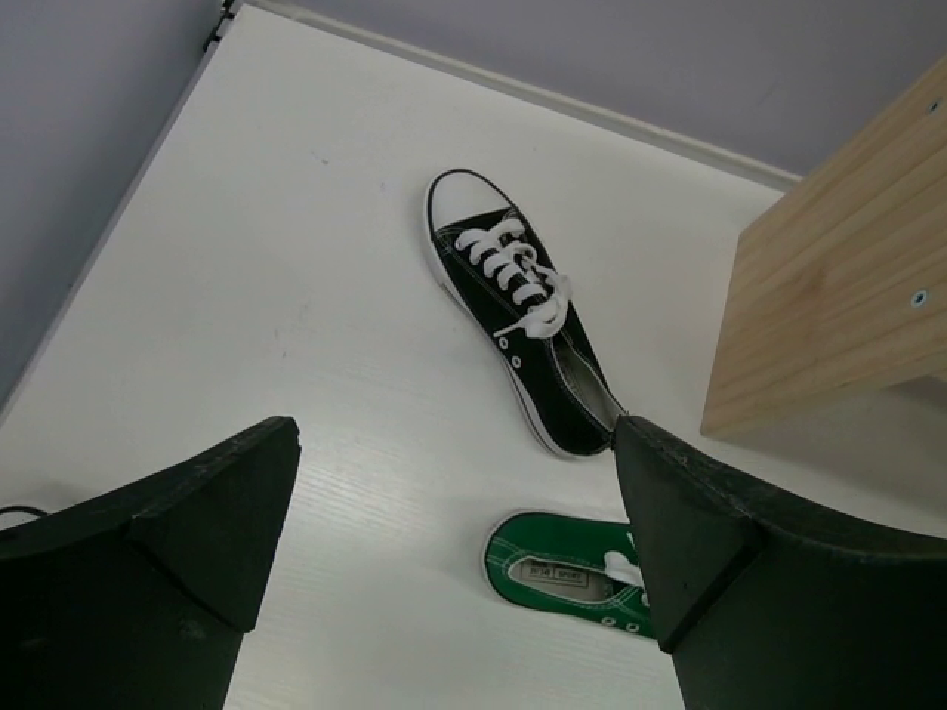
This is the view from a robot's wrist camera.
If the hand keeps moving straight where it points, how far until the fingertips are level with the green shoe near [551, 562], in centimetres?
approximately 4.9 cm
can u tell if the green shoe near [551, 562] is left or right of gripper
right
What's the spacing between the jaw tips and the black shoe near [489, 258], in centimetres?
approximately 28.3 cm
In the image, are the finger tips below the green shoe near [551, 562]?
no
